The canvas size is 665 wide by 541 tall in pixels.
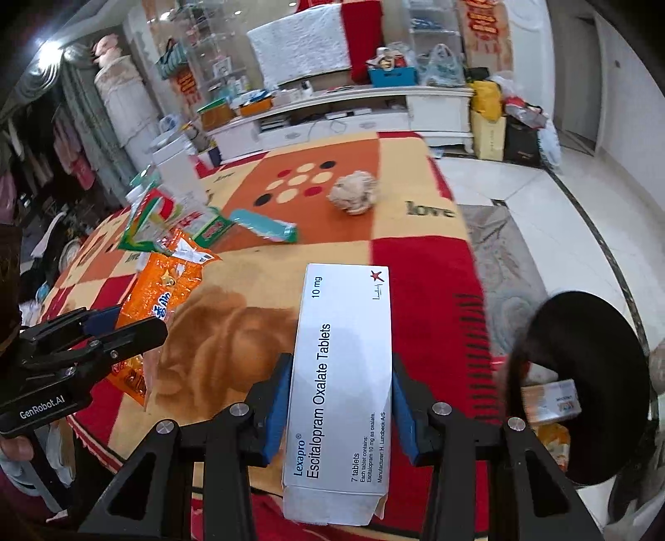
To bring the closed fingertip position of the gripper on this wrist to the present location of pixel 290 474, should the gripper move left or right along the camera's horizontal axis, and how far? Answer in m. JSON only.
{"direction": "left", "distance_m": 0.019}

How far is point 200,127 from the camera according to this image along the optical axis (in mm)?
1666

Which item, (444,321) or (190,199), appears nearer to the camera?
(444,321)

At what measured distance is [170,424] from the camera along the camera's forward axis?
0.07 meters

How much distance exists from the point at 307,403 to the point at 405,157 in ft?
1.37

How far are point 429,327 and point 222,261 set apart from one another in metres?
0.24

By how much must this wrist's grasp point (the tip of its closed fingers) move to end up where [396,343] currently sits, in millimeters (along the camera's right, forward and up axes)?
(45, 55, 2)

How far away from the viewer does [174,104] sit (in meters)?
1.59

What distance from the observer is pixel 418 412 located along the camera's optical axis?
76 millimetres

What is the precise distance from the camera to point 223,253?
300 millimetres

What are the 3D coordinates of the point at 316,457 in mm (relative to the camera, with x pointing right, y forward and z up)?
(-7, 86, -64)

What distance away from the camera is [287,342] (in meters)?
0.20

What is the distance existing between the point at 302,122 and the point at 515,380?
6.302 ft

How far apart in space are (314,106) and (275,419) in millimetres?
2043

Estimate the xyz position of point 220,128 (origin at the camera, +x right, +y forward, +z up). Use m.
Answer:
(-0.863, 1.492, 1.259)

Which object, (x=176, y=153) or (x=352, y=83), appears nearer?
(x=176, y=153)

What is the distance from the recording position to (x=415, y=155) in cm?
38.1

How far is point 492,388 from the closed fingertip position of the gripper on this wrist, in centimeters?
11.9

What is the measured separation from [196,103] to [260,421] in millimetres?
2660

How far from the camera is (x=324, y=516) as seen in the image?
0.240ft

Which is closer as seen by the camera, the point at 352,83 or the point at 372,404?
the point at 372,404

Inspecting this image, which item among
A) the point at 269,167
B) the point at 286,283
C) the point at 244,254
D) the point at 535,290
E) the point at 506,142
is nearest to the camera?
the point at 286,283

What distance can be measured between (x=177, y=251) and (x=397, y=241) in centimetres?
20.4

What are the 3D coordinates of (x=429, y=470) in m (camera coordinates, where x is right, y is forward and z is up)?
(0.057, 0.122, -0.106)

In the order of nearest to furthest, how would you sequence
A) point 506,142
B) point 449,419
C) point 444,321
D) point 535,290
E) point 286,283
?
point 449,419
point 444,321
point 286,283
point 535,290
point 506,142

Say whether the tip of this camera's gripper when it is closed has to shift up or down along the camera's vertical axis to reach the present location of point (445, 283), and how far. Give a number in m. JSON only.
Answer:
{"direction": "up", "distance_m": 0.047}

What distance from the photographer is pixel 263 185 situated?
410 mm
